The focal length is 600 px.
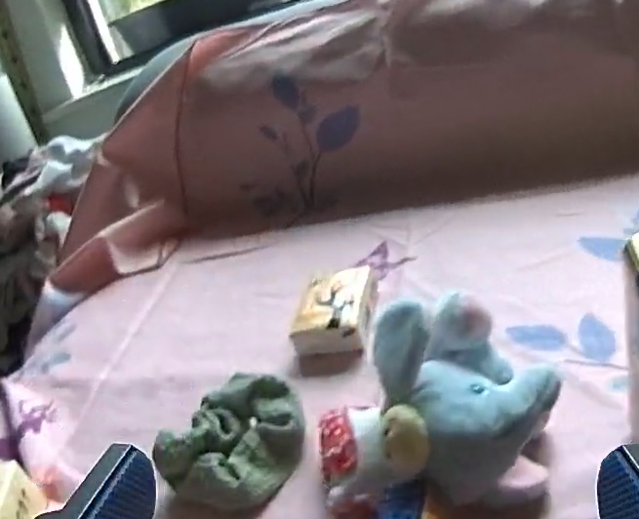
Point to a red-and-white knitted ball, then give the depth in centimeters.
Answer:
(349, 446), 30.1 centimeters

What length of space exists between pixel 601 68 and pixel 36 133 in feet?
4.10

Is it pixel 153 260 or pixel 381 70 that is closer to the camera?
pixel 381 70

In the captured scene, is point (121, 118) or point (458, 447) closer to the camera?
point (458, 447)

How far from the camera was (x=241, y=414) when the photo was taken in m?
0.37

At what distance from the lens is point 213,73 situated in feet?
2.21

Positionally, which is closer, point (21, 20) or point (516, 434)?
point (516, 434)

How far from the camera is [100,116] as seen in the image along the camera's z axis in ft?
4.23

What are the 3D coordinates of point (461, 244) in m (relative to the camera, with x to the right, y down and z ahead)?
(0.118, -0.013, 0.492)

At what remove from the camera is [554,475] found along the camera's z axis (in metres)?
0.28

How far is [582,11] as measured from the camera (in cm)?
52.0

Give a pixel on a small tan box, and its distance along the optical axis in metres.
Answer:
(335, 319), 0.422 metres

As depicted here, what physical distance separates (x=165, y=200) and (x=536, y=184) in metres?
0.43

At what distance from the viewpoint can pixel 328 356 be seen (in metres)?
0.43

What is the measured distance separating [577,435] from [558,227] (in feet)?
0.71

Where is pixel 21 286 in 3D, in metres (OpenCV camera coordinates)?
(-0.413, 0.033, 0.762)

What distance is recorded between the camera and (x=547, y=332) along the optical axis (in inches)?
14.56

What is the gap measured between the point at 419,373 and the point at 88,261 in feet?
1.60

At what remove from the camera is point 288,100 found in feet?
2.09

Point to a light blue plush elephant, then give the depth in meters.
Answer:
(461, 382), 0.258 meters
